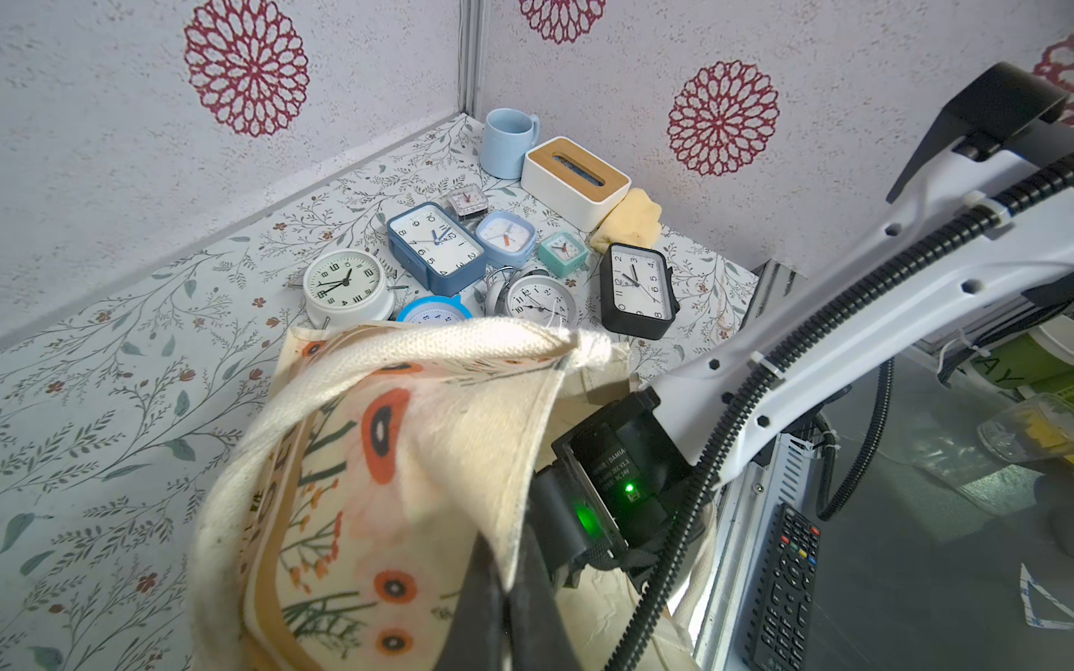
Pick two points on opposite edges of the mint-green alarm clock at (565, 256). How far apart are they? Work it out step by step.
True size ≈ 6.8 cm
Opposite edges: (548, 238), (577, 268)
Size in pixels = √((577 − 548)² + (268 − 238)²) = 42 px
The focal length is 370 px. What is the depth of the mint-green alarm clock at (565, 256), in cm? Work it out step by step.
Distance from the camera = focal length × true size / size in pixels = 370 × 6.8 / 42 = 59.9 cm
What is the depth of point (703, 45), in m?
0.589
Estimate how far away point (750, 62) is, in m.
0.568
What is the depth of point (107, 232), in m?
0.470
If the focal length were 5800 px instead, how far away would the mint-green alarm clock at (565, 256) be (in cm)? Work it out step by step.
Distance from the camera = focal length × true size / size in pixels = 5800 × 6.8 / 42 = 939.0 cm
